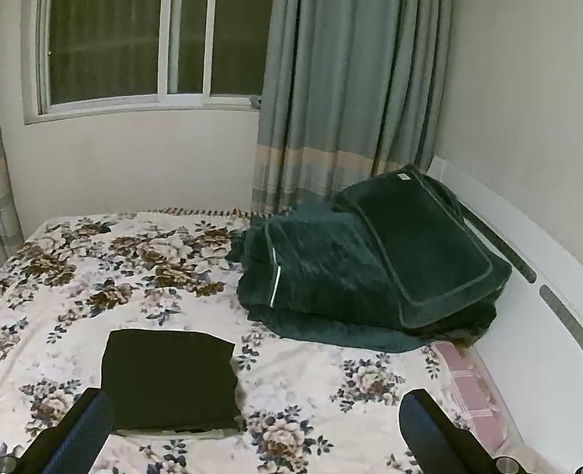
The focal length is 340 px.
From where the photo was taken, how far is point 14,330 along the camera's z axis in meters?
0.865

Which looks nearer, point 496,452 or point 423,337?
point 496,452

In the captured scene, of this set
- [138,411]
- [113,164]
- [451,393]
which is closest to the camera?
[138,411]

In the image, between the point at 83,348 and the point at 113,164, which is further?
the point at 113,164

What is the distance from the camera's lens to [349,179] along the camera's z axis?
1496mm

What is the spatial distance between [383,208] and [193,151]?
91.6cm

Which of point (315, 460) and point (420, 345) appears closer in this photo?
point (315, 460)

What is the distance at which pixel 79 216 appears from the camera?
162.7cm

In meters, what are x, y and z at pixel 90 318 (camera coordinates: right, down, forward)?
(-0.678, 0.259, 0.994)

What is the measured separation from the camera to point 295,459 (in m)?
0.706

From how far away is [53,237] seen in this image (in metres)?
1.428

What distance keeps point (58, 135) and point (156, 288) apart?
3.393 feet

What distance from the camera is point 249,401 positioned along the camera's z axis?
0.840 m

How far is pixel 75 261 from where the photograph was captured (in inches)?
50.00

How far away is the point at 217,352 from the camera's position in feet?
3.026

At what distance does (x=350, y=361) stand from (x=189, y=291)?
0.618 metres

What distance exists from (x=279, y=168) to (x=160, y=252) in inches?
25.17

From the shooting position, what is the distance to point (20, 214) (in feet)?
5.099

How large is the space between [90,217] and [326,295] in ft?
4.471

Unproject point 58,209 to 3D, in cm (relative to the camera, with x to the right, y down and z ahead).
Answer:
(-127.4, -20.3, 158.4)

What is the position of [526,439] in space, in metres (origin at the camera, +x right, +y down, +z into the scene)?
(0.826, 0.630, 0.808)

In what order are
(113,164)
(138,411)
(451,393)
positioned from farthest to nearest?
(113,164), (451,393), (138,411)

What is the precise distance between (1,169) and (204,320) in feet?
5.039
